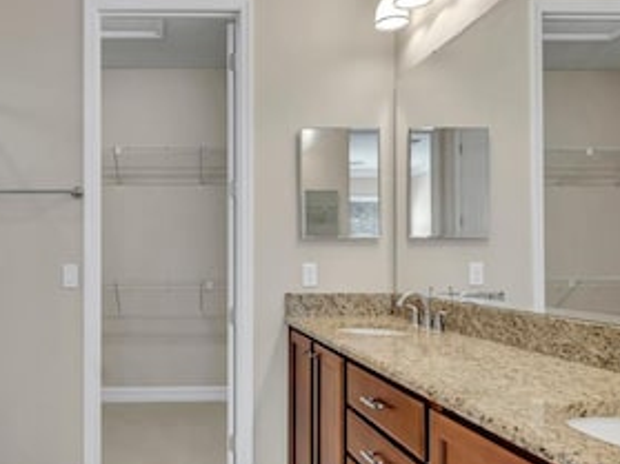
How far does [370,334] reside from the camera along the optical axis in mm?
2401

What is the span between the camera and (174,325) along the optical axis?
4.47 meters

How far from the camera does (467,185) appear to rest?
2.54 m

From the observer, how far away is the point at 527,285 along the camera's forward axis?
2145 millimetres

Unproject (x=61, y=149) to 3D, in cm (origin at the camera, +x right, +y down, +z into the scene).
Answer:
(-119, -39, 257)

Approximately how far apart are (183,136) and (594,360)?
338 cm

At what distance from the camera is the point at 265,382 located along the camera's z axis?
9.08ft

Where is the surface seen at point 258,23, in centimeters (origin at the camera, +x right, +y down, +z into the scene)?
(-28, -100, 284)

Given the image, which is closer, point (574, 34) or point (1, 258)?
point (574, 34)

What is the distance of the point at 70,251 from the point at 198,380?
2230 millimetres

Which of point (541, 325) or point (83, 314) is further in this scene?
point (83, 314)

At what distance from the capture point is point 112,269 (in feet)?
14.2

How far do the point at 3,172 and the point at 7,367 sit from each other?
0.93 metres

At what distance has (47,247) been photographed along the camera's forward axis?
2.54 m

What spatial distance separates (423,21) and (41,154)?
1845 millimetres

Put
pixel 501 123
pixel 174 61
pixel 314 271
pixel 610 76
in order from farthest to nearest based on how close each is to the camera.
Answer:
1. pixel 174 61
2. pixel 314 271
3. pixel 501 123
4. pixel 610 76

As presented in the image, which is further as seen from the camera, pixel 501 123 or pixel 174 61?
pixel 174 61

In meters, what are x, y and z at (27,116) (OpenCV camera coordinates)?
(-1.34, -0.55, 2.54)

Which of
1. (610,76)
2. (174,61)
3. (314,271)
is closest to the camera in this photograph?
(610,76)

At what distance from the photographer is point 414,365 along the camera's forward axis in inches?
64.8

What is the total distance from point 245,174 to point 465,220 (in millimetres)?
978

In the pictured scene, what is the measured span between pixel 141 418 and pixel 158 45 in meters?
2.64

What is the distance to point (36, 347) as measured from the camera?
2.51 meters
